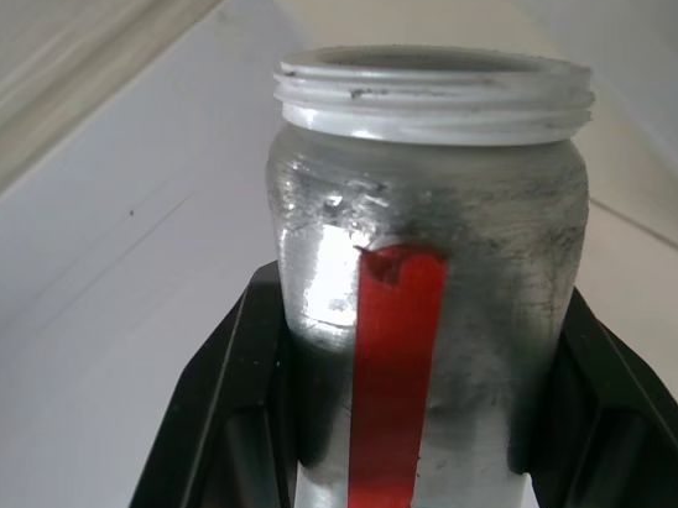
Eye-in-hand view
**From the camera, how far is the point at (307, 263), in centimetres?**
6.3

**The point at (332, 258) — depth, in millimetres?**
61

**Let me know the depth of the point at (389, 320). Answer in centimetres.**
5.9

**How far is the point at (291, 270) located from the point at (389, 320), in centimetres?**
1.5

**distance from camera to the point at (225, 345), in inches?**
2.7

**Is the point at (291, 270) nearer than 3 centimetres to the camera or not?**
no

